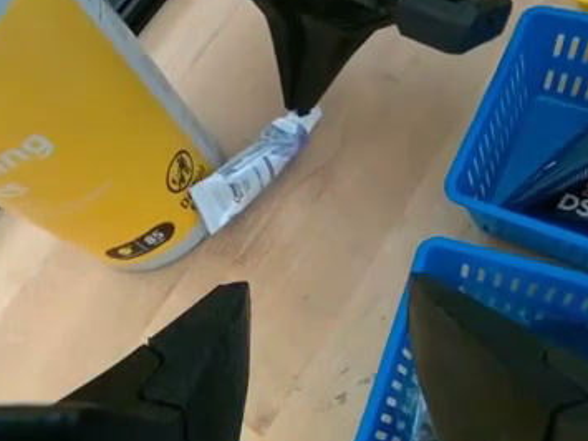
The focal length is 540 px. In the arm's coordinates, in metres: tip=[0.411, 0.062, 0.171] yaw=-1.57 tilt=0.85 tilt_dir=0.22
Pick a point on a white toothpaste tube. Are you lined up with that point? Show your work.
White toothpaste tube: at (226, 193)
Spot straight below the gripper: (373, 381)
Offset right in the image: about -0.076 m
Offset up in the image: about 0.108 m
Image right, in the arm's axes = (cos(yaw), sin(yaw)) = (cos(-1.57), sin(-1.57)) = (0.001, -1.000)
Image up, in the arm's axes = (-sin(yaw), cos(yaw)) = (1.000, 0.001)
Move = offset right * image right + offset up * image up = -0.076 * (0.001, -1.000) + 0.108 * (1.000, 0.001) = (0.108, 0.076) m
New position = tip + move = (0.411, 0.062) + (0.108, 0.076) = (0.519, 0.138) m
Distance to move = sqrt(0.108^2 + 0.076^2) = 0.132 m
Lined up (within 0.02 m)? 0.132 >= 0.02, so no
